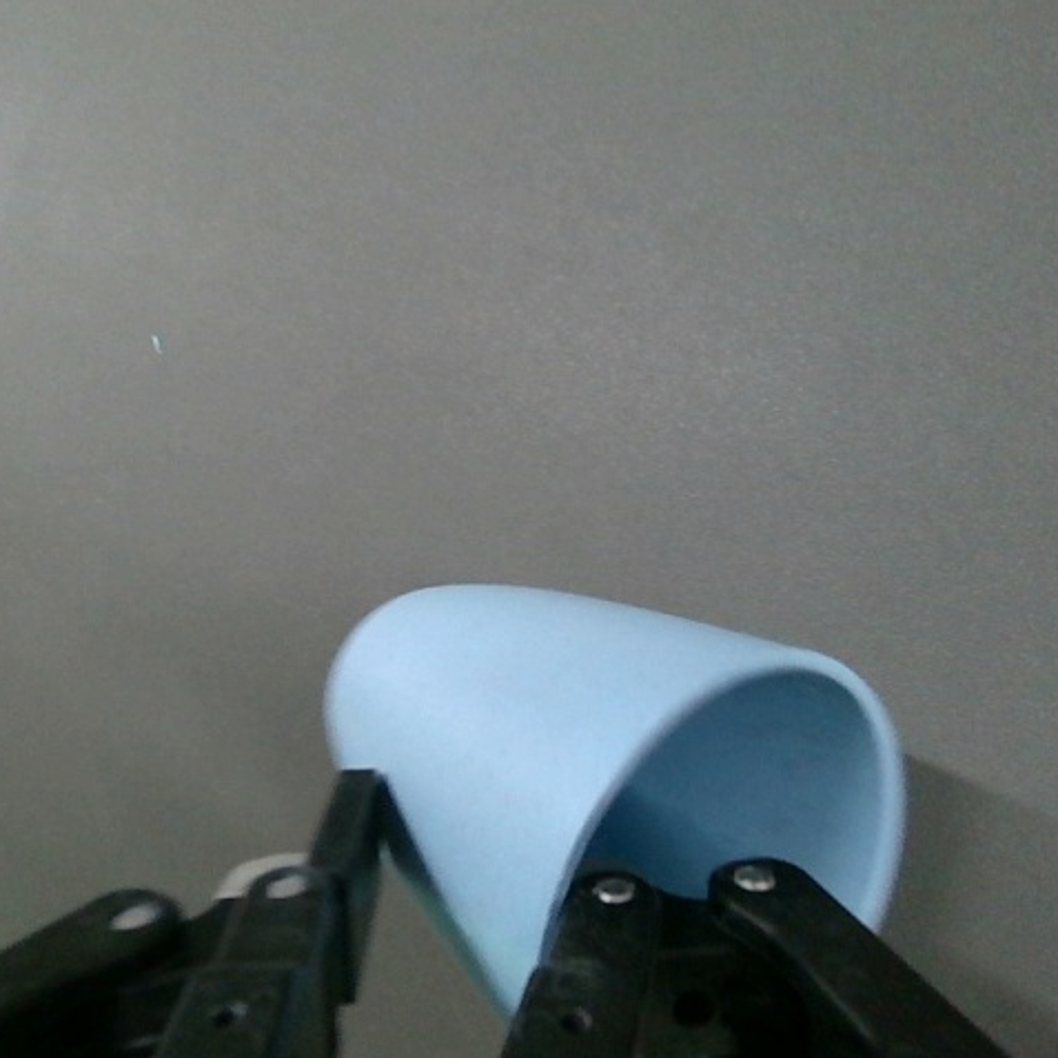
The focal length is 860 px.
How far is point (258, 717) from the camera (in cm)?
27.6
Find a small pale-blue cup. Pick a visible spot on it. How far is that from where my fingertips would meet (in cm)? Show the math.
Where the fingertips would meet: pixel (421, 860), depth ≈ 16.4 cm
Small pale-blue cup: pixel (548, 735), depth ≈ 13.1 cm
Forward = object depth − fingertip depth = 13.1 − 16.4 = -3.3 cm
Right of the fingertips ≈ 2.2 cm
Down from the fingertips ≈ -3.2 cm
Straight-line distance = √(forward² + right² + down²) = √((-3.3)² + 2.2² + (-3.2)²) = 5.1 cm
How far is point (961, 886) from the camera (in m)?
0.171
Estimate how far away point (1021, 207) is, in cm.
18.1
